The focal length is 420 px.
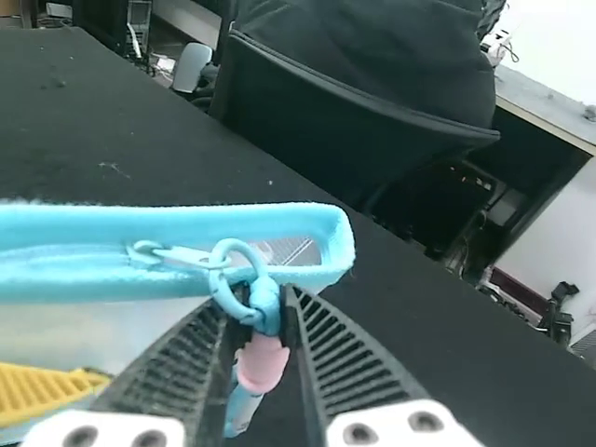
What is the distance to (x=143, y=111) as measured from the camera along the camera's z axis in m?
0.54

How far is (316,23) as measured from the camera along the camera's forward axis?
23.93 inches

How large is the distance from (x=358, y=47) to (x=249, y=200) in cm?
29.9

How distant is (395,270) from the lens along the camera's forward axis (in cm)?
45.0

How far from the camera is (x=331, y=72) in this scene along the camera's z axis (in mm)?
617

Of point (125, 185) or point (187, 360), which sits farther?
point (125, 185)

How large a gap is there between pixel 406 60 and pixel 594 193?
102.9 cm

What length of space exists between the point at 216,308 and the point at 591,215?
5.039 feet

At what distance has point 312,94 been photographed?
58.9cm

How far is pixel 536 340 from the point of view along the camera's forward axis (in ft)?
1.42

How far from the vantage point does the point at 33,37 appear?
596mm

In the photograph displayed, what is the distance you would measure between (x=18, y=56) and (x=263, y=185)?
0.37 metres

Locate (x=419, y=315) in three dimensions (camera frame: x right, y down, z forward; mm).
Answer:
(123, 94, 411)

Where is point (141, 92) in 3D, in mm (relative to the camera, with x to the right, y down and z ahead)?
(-203, -168, 569)

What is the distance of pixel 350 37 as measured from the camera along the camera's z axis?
602 mm

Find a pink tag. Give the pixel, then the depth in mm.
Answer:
[259,361], 137 mm

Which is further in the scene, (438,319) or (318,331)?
(438,319)

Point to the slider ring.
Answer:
[234,260]

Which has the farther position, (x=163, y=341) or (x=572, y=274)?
(x=572, y=274)

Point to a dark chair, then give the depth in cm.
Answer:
(372, 84), 62.6 cm
